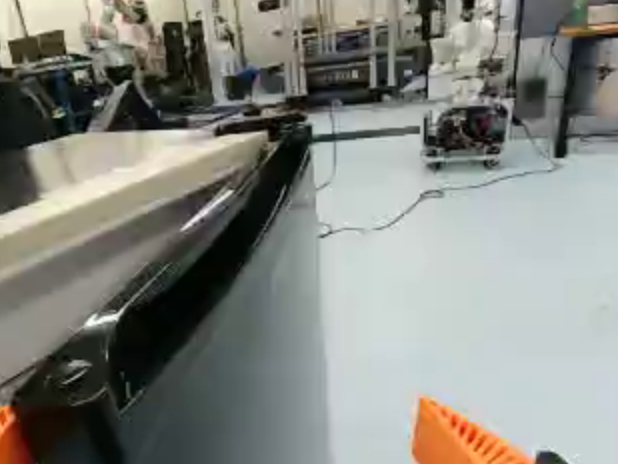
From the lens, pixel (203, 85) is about 944 cm away.
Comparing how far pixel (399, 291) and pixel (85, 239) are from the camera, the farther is pixel (399, 291).
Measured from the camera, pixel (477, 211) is 274 cm away.
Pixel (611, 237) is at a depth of 228 cm.
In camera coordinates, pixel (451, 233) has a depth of 248 cm.
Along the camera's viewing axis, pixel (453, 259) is 219 cm out.
